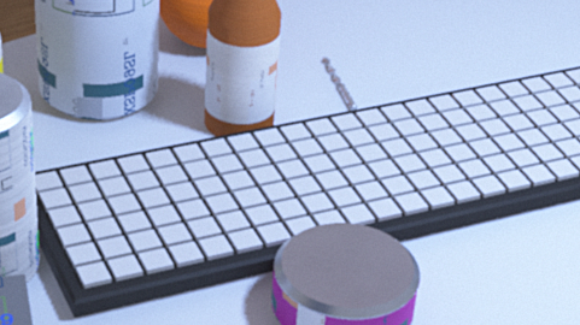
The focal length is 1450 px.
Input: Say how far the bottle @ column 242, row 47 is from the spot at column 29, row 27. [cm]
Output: 200.0
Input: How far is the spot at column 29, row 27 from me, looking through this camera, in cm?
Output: 287.8
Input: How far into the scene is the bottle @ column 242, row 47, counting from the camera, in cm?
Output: 94.7
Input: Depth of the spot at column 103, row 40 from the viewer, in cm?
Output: 95.8
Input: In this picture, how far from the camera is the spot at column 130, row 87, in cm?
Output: 98.8
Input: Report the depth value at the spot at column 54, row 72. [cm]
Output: 98.2
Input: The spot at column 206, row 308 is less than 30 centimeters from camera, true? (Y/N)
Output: N
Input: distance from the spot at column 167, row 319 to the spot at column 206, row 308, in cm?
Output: 2.5
